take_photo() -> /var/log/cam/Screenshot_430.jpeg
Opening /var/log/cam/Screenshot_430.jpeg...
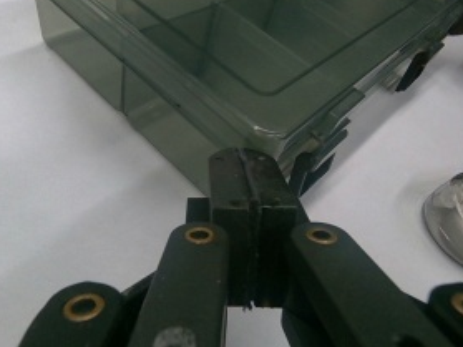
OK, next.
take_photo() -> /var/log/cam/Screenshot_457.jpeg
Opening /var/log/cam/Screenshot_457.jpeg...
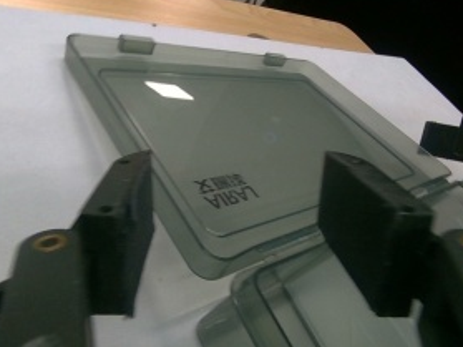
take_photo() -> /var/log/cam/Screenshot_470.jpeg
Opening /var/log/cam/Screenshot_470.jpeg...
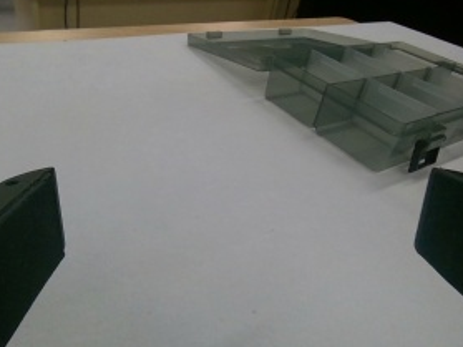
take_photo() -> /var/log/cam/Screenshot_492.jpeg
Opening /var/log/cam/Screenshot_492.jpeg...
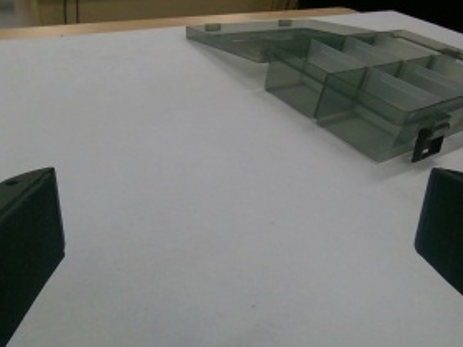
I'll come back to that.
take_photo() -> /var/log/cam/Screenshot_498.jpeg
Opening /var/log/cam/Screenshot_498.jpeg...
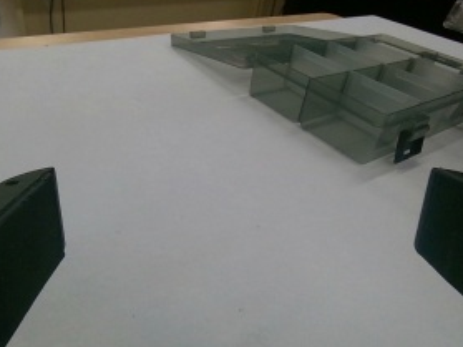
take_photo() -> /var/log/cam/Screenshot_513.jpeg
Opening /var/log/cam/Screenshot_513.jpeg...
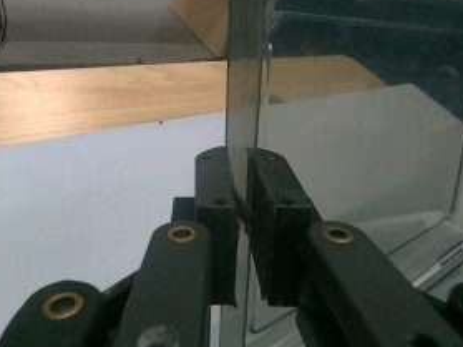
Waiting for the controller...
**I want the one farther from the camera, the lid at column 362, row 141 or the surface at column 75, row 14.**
The surface at column 75, row 14.

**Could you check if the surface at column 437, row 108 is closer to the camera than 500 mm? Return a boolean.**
True

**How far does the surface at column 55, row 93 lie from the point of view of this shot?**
274 mm.

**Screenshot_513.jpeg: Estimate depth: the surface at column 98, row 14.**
1765 mm.

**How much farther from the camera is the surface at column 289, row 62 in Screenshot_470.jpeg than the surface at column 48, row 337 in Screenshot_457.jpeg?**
285 mm.

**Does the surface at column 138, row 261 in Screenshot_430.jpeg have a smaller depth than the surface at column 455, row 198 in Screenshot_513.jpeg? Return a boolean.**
True

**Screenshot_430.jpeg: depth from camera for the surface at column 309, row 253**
65 mm.

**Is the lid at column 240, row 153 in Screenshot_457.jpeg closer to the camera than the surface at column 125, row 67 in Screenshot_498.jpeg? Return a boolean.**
True

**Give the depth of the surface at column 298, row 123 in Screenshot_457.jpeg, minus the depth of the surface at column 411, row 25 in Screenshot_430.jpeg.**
68 mm.

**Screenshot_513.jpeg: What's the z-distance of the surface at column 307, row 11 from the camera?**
139 mm.

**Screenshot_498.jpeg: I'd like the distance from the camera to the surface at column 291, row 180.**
237 mm.

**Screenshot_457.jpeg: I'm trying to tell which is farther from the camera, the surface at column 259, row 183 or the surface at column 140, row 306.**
The surface at column 259, row 183.

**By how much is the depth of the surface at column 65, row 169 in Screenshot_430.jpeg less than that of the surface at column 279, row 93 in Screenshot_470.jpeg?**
188 mm.

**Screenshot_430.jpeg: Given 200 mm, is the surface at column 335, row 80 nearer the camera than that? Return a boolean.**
True

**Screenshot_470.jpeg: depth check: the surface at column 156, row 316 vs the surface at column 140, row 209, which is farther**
The surface at column 140, row 209.

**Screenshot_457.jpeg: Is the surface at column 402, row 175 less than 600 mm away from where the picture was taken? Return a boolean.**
True

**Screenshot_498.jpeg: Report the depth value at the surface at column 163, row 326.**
142 mm.

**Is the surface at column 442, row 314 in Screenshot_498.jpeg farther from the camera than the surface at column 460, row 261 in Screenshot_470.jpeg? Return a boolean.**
True

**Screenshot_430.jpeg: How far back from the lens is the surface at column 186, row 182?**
142 mm.

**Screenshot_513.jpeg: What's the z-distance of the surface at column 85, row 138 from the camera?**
224 mm.

